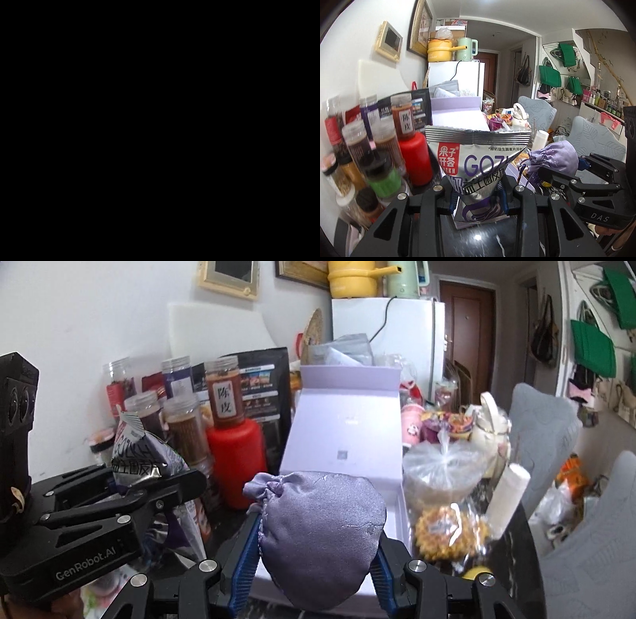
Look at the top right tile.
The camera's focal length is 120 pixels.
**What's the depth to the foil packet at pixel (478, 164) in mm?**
roughly 72 millimetres

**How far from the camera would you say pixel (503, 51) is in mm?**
roughly 3006 millimetres

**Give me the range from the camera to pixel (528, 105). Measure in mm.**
roughly 923 millimetres

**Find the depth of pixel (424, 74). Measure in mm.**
roughly 1019 millimetres

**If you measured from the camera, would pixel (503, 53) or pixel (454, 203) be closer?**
pixel (454, 203)

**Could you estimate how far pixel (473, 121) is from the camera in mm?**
roughly 504 millimetres

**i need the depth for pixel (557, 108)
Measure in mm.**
roughly 2016 millimetres

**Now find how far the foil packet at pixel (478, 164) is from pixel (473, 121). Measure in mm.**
roughly 438 millimetres

